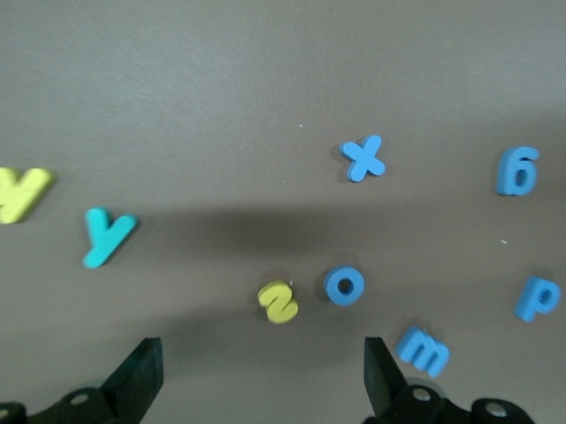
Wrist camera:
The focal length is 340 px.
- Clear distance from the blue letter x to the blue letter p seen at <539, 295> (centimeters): 14.9
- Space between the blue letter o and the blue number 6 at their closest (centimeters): 11.2
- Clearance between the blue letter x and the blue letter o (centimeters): 5.4
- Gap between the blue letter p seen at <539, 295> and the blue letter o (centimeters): 13.0
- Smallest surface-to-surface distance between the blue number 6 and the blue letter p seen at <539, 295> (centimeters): 6.5
